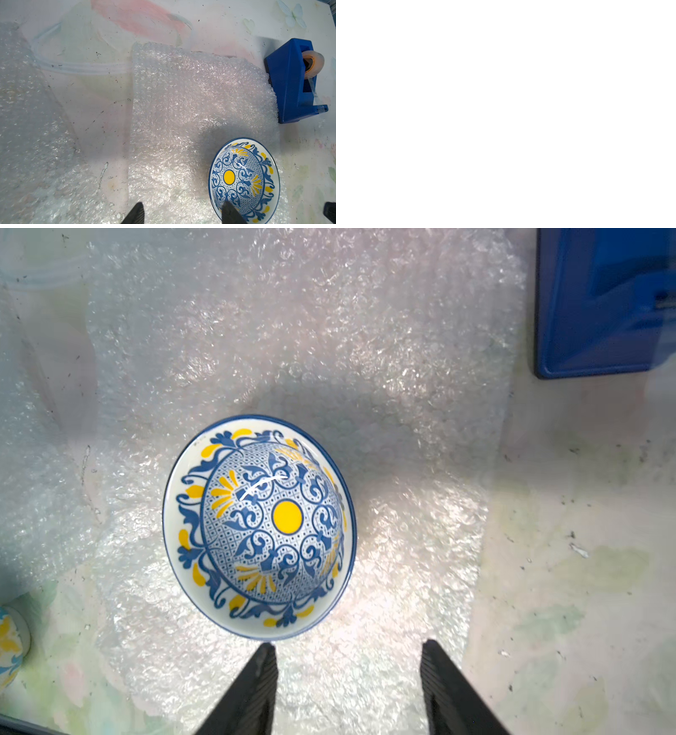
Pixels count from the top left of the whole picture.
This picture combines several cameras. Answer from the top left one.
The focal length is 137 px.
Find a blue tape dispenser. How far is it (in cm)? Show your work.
Position in the image: (294, 80)
Edges: (288, 40), (308, 117)
Span in pixels = sqrt((308 - 288)**2 + (117 - 40)**2) = 80 px
True span ~ 14.8 cm
Distance from the camera = focal length * true span / span in pixels = 137 * 14.8 / 80 = 25.3 cm
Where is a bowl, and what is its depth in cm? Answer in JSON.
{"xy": [243, 186], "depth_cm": 23.7}
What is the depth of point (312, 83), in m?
0.275
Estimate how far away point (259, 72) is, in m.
0.312
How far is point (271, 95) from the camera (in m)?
0.300
